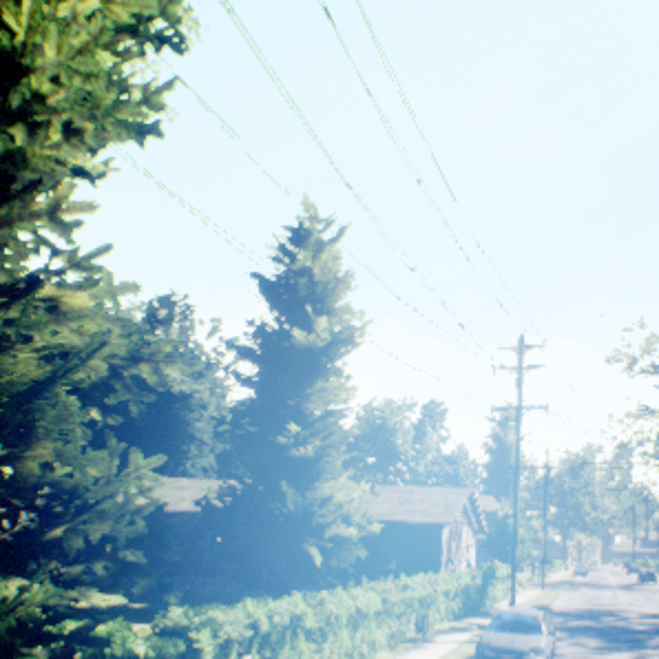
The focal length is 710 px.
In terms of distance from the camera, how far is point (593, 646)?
2374 centimetres

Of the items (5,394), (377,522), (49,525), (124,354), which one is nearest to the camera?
(5,394)

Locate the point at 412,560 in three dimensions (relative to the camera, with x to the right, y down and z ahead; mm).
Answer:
(4356, 11985, 35101)

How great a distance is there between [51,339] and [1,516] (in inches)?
70.0

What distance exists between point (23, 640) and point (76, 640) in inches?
17.2

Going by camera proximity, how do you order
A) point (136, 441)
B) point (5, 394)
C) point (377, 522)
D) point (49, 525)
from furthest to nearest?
point (136, 441)
point (377, 522)
point (49, 525)
point (5, 394)

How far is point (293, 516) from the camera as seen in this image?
3239 centimetres

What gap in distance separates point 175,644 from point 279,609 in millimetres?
3802

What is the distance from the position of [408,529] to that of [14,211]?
3147cm

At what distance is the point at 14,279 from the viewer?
695 cm

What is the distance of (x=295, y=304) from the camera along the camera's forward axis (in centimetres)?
3635

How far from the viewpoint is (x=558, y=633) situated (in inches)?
1079

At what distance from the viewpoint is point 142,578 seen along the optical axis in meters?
7.07

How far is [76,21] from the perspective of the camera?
7289 mm

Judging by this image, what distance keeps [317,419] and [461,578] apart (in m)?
10.1

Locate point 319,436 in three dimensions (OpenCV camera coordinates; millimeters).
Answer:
(-255, 5616, 36054)

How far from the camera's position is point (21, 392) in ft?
18.5

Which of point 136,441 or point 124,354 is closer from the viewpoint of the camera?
point 124,354

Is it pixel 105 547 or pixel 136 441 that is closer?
pixel 105 547

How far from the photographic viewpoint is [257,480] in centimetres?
3429

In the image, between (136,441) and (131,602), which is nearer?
(131,602)

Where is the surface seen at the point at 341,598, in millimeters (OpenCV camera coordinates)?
(382, 6886, 17586)

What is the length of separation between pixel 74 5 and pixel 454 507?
32.9 metres
